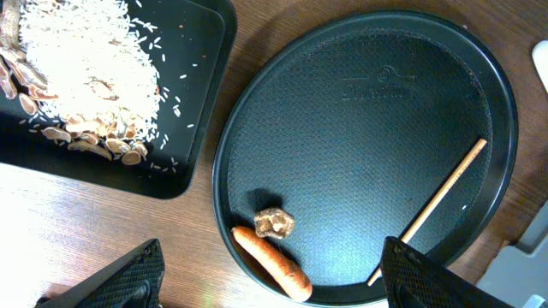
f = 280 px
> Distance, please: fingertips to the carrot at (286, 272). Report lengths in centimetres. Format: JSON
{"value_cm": 25.5}
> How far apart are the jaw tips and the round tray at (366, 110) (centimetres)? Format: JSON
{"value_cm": 24.8}
